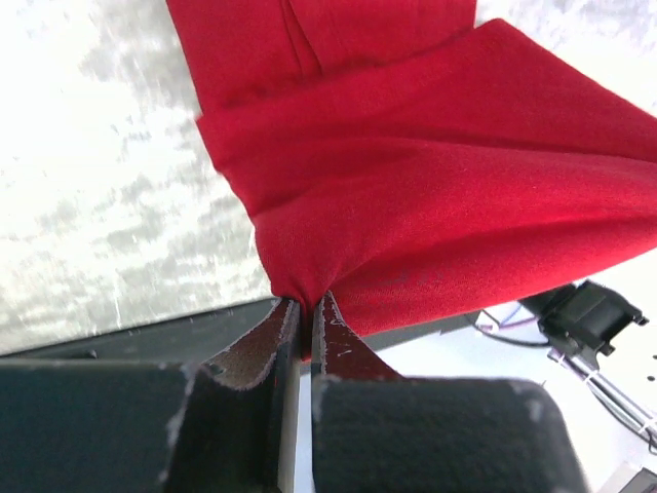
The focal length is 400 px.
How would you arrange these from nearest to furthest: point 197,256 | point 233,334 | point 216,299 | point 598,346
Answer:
point 197,256 < point 216,299 < point 233,334 < point 598,346

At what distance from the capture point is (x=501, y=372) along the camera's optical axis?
2.455 feet

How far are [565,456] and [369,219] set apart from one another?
5.17 inches

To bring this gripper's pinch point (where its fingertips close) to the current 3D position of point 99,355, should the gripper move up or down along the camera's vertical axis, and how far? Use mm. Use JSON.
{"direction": "down", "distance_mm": 67}

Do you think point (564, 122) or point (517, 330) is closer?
point (564, 122)

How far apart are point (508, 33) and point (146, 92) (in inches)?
9.48

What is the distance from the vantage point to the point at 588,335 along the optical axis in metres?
0.437

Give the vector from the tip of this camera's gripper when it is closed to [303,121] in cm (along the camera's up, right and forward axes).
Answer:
(9.6, -0.9, 9.7)

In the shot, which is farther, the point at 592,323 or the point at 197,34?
the point at 592,323

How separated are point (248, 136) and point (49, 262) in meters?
0.156

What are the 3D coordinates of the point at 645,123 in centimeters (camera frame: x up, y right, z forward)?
(6.4, 16.3, 20.3)

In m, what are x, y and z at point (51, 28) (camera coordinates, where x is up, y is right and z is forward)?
(0.110, -0.137, 0.198)

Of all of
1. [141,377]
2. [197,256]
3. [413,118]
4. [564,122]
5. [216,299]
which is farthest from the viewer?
[216,299]

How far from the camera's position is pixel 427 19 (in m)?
0.275

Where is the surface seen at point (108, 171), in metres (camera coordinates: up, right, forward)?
(0.048, -0.135, 0.246)

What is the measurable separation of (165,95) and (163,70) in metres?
0.014

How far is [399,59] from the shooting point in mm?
274

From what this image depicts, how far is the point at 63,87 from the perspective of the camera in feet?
0.698

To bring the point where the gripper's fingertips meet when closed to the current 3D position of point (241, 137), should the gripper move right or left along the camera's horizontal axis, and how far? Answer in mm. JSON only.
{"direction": "left", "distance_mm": 46}

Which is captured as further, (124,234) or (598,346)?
(598,346)

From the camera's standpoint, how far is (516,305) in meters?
0.606

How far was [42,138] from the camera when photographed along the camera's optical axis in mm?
221

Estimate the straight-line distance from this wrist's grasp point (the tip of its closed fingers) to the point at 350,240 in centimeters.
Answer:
2.5

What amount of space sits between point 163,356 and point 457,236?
28.4cm

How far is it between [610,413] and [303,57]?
0.787 metres

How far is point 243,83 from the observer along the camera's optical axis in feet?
0.801

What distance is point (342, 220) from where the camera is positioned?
15.9 centimetres
